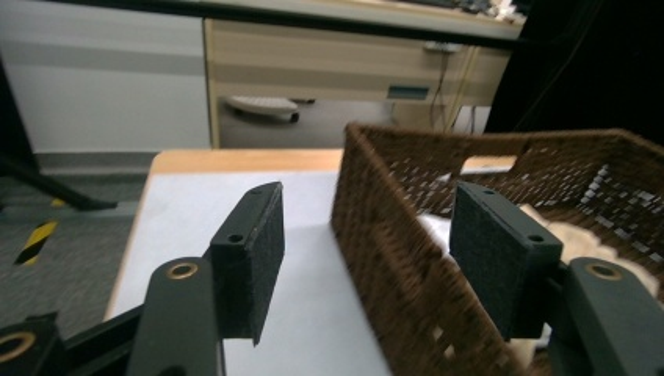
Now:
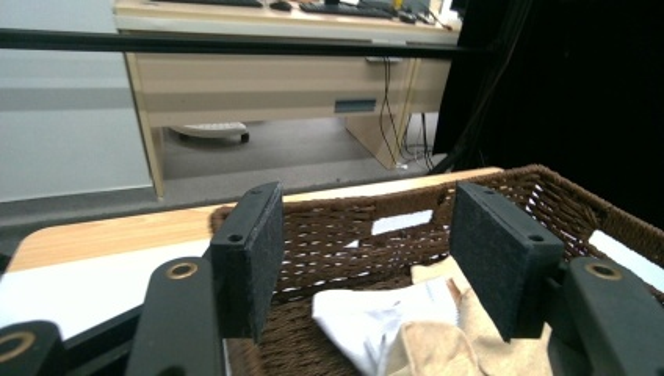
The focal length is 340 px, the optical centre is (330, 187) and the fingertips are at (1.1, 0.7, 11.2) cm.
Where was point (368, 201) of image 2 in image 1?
[466, 138]
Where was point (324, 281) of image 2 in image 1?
[415, 209]
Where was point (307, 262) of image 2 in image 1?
[408, 186]
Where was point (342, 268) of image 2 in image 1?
[432, 199]
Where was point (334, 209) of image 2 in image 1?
[437, 140]
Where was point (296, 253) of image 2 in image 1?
[400, 175]
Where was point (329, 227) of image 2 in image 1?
[429, 157]
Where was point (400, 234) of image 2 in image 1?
[485, 176]
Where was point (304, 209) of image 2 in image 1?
[415, 135]
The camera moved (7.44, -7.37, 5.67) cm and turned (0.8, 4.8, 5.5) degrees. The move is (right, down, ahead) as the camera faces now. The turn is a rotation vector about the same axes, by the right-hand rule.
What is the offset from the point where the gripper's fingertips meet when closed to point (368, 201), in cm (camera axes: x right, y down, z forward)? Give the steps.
Match in image 1: (466, 138)
Lens distortion: small
Corrected for the turn = (466, 138) rotated by (-0.8, -4.8, -5.5) degrees = (429, 133)
Parallax in y = 133 - 201 = -68 px
Pixels from centre = 133 - 187 = -54 px
Depth = (focal length × move down - pixels from centre × move ahead) / parallax = (340 × (-7.37) - (-54) × 5.67) / (-68) = (-2505.8 - (-306.18)) / (-68) = -2199.62 / (-68) = 32.3 cm
Right of the camera = (x - centre x) × depth / focal length = (368 - 330) × 32.3 / 340 = 3.6 cm
Down from the camera = (y - centre y) × depth / focal length = (201 - 187) × 32.3 / 340 = 1.3 cm
From the fingertips = (right, down, depth) - fingertips = (3.6, 1.3, 32.3) - (1.1, 0.7, 11.2) = (2.5, 0.6, 21.1) cm
Is that point where the fingertips would close? no
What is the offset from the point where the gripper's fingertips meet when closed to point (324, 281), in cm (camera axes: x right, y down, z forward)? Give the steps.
Match in image 1: (415, 209)
Lens distortion: small
Corrected for the turn = (415, 209) rotated by (-0.8, -4.8, -5.5) degrees = (387, 207)
Parallax in y = 207 - 281 = -74 px
Pixels from centre = 207 - 187 = 20 px
Depth = (focal length × move down - pixels from centre × move ahead) / parallax = (340 × (-7.37) - 20 × 5.67) / (-74) = (-2505.8 - 113.4) / (-74) = -2619.2 / (-74) = 35.4 cm
Right of the camera = (x - centre x) × depth / focal length = (324 - 330) × 35.4 / 340 = -0.6 cm
Down from the camera = (y - centre y) × depth / focal length = (281 - 187) × 35.4 / 340 = 9.8 cm
From the fingertips = (right, down, depth) - fingertips = (-0.6, 9.8, 35.4) - (1.1, 0.7, 11.2) = (-1.7, 9.1, 24.2) cm
Is that point where the fingertips would close? no
